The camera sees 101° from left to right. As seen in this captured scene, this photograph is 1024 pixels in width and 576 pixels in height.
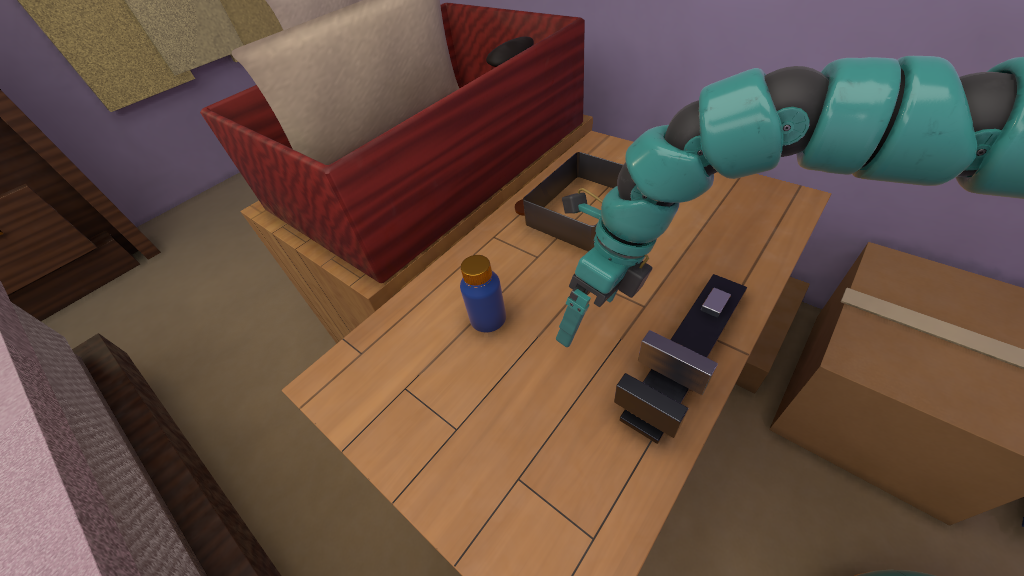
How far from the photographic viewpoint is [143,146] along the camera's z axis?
94.99 inches

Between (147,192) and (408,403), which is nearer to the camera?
(408,403)

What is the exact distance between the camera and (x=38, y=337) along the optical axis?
1289mm

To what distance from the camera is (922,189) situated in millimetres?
1191

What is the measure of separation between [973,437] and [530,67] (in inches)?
51.72

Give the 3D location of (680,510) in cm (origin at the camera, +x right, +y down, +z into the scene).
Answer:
(48.6, 64.2, 121.8)

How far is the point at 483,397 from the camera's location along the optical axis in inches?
26.55

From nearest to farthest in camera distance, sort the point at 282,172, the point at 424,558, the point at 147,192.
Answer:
the point at 282,172, the point at 424,558, the point at 147,192

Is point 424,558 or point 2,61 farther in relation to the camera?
point 2,61

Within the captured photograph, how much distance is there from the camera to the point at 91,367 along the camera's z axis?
1.485 meters

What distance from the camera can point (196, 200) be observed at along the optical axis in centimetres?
267.2

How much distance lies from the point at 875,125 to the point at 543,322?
1.738 feet

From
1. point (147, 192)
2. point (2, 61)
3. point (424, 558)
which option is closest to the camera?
point (424, 558)

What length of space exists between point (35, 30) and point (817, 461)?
3.615 metres

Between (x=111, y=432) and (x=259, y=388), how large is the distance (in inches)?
20.15

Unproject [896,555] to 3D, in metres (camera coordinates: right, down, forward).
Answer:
(0.997, 0.694, 1.095)

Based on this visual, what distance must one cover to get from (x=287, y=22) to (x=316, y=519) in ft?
4.682

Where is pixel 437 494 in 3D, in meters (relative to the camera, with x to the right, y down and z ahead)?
(-0.103, 0.285, 0.583)

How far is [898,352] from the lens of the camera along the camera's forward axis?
3.490ft

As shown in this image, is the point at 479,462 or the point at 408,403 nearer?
the point at 479,462

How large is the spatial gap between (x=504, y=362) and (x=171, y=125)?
2.860 metres

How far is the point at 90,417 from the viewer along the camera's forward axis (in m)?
1.131

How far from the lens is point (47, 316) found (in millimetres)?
2076
